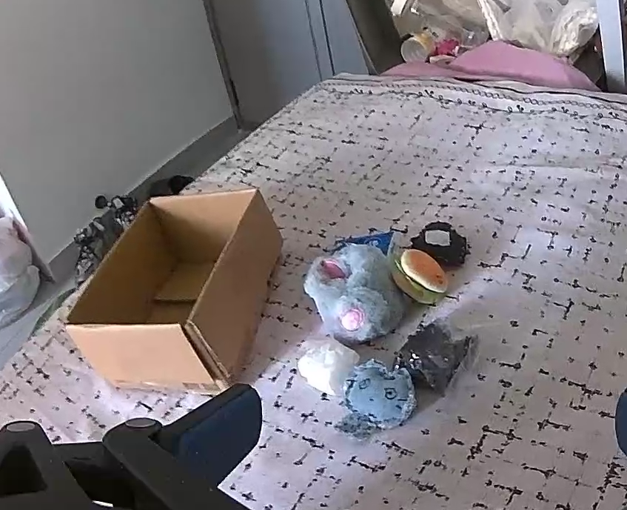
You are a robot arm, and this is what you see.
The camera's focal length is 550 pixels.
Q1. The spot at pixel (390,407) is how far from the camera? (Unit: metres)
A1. Around 0.417 metres

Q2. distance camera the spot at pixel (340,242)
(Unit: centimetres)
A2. Around 63.0 centimetres

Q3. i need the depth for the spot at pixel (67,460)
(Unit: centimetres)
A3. Around 8.3 centimetres

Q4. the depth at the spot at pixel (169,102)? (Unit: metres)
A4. Around 1.857 metres

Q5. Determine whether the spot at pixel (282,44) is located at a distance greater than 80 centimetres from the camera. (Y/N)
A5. Y

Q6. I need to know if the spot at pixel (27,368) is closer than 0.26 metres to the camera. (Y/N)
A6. N

